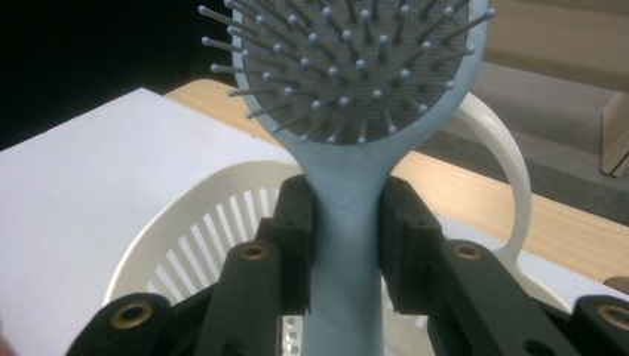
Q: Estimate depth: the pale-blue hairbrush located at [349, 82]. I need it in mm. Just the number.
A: 81
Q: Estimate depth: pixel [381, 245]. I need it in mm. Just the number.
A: 91
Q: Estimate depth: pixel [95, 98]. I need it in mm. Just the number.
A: 992
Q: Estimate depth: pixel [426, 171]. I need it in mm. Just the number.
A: 338
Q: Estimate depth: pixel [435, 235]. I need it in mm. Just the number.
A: 74
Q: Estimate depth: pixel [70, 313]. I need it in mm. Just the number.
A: 209
